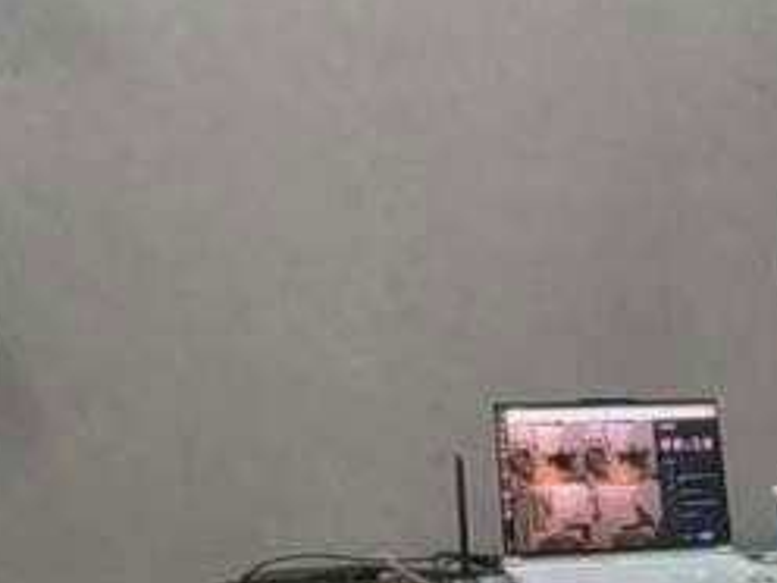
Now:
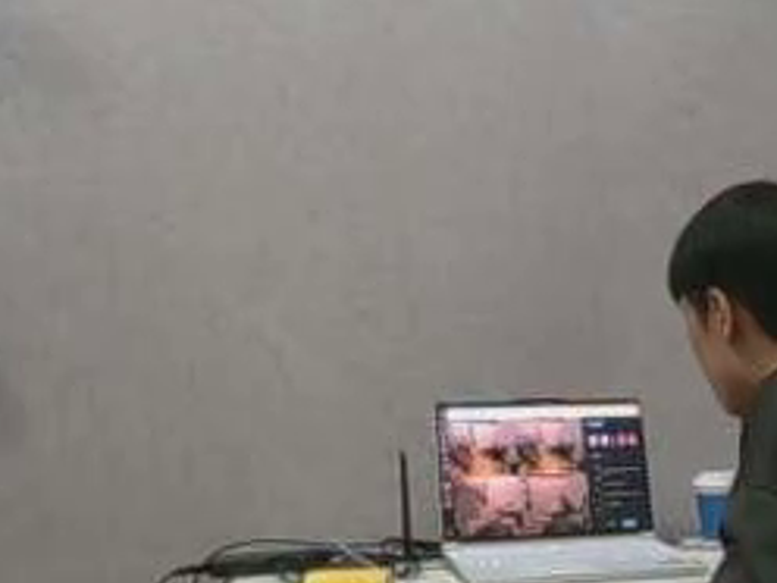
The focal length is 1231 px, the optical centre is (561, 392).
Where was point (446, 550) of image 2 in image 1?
[507, 565]
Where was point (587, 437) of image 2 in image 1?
[659, 441]
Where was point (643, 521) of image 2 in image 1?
[720, 533]
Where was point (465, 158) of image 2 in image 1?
[521, 135]
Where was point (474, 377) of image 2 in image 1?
[534, 376]
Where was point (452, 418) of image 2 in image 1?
[513, 420]
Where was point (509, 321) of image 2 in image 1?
[569, 313]
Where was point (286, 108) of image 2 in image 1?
[327, 81]
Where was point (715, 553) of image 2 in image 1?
out of view
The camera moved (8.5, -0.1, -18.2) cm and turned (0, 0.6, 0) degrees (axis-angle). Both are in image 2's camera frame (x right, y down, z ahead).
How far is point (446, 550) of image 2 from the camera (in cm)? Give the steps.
Match in image 1: (507, 565)
Lens distortion: small
Corrected for the turn = (507, 565) rotated by (0, -0.6, 0) degrees = (494, 565)
Parallax in x = 494 - 446 = 48 px
Pixels from centre = 494 - 561 = -67 px
Depth = (focal length * move right - pixels from centre * move ahead) / parallax = (1231 * 8.5 - (-67) * (-18.2)) / 48 = (10463.5 - 1219.4) / 48 = 9244.1 / 48 = 192.6 cm
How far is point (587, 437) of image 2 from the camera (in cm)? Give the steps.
Match in image 1: (659, 441)
Lens distortion: small
Corrected for the turn = (659, 441) rotated by (0, -0.6, 0) degrees = (646, 441)
Parallax in x = 646 - 587 = 59 px
Pixels from centre = 646 - 561 = 85 px
Depth = (focal length * move right - pixels from centre * move ahead) / parallax = (1231 * 8.5 - 85 * (-18.2)) / 59 = (10463.5 - (-1547)) / 59 = 12010.5 / 59 = 203.6 cm
